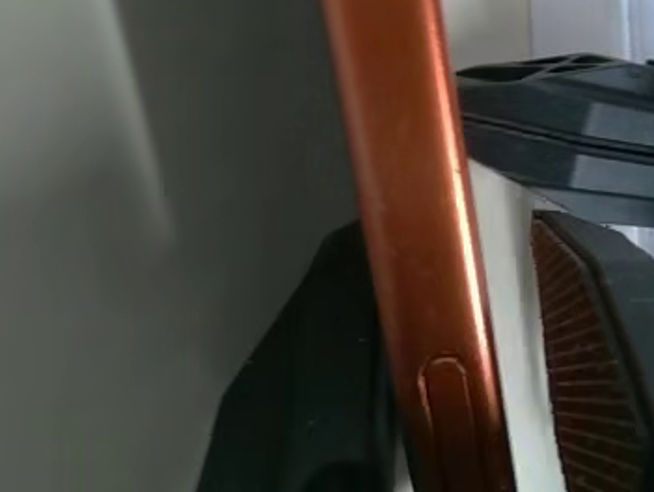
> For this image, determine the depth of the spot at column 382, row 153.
around 0.06 meters
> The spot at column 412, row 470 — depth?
around 0.07 meters
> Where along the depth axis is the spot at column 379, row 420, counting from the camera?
around 0.07 meters
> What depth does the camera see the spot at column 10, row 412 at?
around 0.07 meters
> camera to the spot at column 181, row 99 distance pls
around 0.08 meters
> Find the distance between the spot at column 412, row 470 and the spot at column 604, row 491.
around 0.02 meters
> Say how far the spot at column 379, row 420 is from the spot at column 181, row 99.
around 0.04 meters
